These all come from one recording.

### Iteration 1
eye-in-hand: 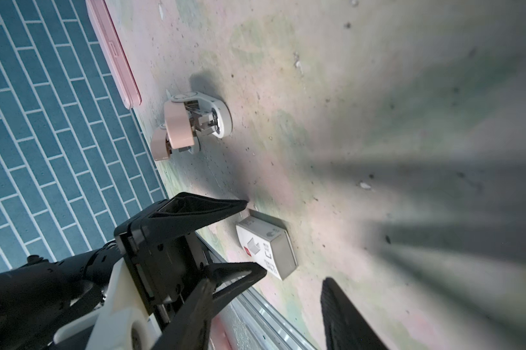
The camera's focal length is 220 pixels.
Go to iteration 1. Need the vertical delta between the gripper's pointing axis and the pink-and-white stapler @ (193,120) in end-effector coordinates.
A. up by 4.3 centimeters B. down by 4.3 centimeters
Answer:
A.

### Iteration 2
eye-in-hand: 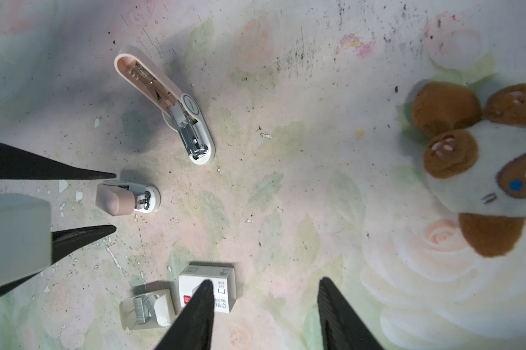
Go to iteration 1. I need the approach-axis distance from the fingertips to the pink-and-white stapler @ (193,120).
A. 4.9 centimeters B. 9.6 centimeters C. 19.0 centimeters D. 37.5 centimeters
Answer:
B.
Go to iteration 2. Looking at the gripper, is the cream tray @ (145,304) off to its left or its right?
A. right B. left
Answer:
B.

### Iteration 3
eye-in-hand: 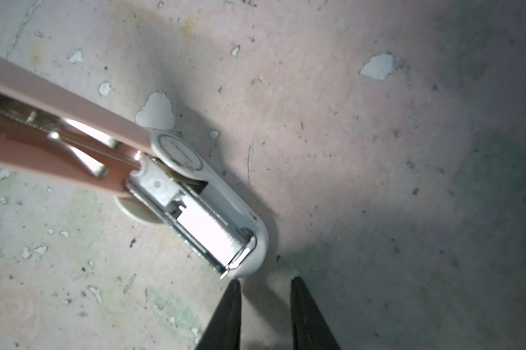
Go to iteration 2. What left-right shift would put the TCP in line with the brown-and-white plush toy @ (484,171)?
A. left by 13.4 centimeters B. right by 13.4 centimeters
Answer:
B.
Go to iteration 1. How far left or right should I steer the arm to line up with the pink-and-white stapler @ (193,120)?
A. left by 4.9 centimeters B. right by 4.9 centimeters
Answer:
A.
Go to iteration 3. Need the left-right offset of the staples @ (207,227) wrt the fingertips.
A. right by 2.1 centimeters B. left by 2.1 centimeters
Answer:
B.
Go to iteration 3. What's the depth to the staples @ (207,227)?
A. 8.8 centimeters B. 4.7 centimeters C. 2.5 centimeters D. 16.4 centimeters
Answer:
A.
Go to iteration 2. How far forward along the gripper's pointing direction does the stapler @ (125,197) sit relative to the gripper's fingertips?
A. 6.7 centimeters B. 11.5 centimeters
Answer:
B.
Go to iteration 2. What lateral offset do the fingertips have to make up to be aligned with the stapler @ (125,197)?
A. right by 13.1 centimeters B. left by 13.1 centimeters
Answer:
B.
